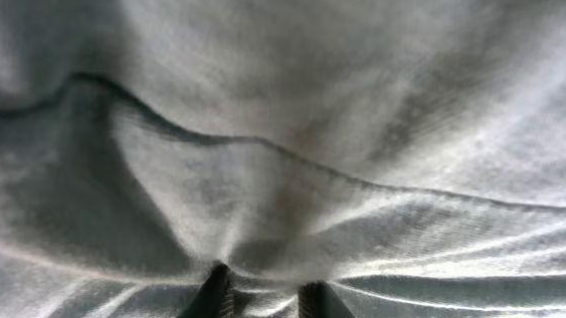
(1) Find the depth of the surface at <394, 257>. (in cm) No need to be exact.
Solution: around 8 cm
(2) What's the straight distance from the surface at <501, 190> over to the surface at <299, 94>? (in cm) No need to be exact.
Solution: around 5 cm
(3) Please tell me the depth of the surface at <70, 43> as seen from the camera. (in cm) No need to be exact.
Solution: around 5 cm
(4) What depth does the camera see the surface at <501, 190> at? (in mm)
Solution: around 66 mm
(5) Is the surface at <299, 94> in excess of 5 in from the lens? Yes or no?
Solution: no
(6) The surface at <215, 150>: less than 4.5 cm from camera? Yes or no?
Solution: no
